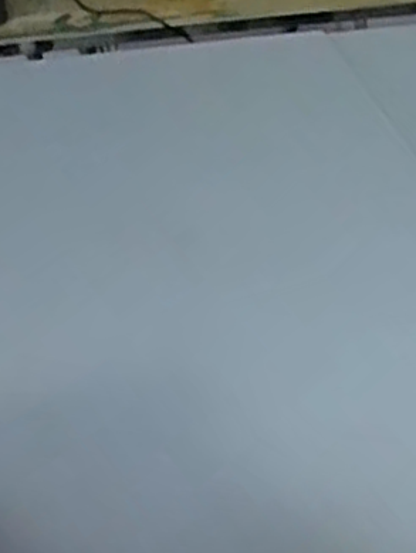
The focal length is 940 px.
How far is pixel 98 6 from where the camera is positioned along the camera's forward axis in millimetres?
1077

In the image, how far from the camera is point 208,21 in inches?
42.61

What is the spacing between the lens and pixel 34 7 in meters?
1.126

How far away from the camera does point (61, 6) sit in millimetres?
1116

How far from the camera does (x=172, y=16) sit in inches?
42.98

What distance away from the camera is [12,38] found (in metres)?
1.075

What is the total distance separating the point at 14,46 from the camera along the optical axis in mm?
1088

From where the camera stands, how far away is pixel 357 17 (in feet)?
3.645
